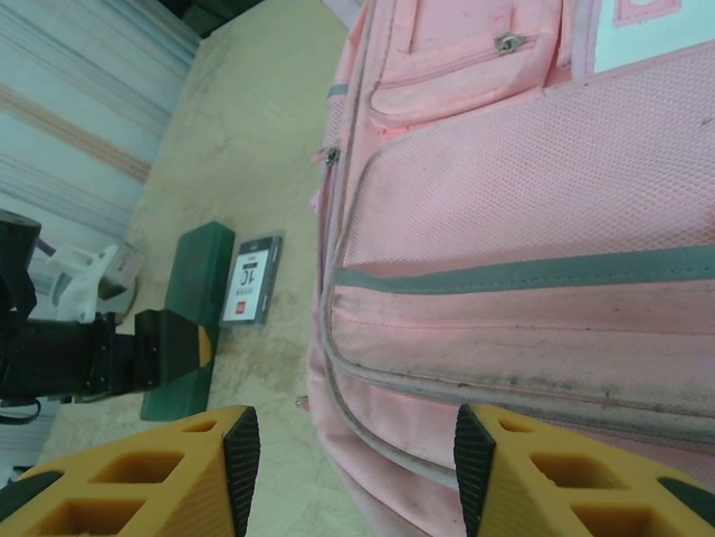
1. Checking: how far is the bench located at (x=190, y=302) from my camera right now? Answer in metres.
0.426 metres.
2. Please tell me the depth of the spot at (x=221, y=67) as seen from the camera. Answer in metres.
0.653 metres.
3. I want to know how far the spot at (x=112, y=488) is from the bench located at (x=190, y=302). Answer in metres.
0.388 metres.
4. Could you figure out which of the spot at (x=393, y=159) and the spot at (x=112, y=488) is farther away?
The spot at (x=393, y=159).
5. Tell me how far into the scene the spot at (x=493, y=445) sits, measured from the camera. Answer in metres.
0.073 metres.
6. Depth of the spot at (x=502, y=280) from the viewer? Answer in metres.
0.160 metres.
